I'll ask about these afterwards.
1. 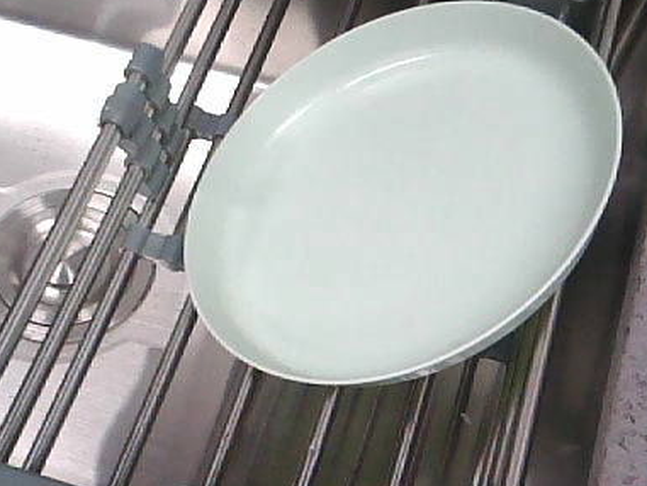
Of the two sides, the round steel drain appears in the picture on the left.
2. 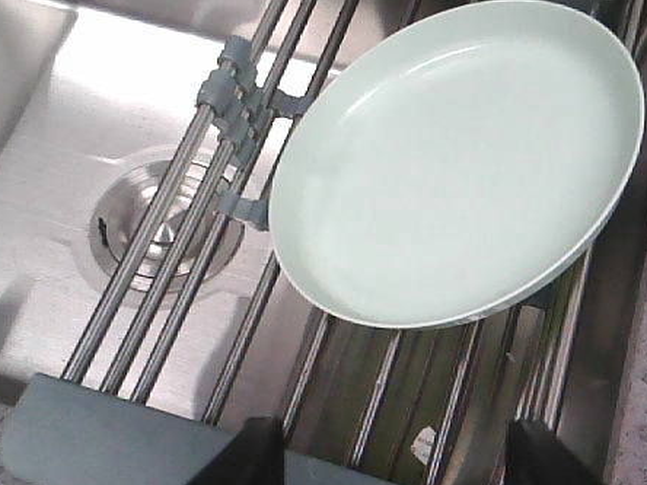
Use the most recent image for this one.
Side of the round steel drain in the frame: left.
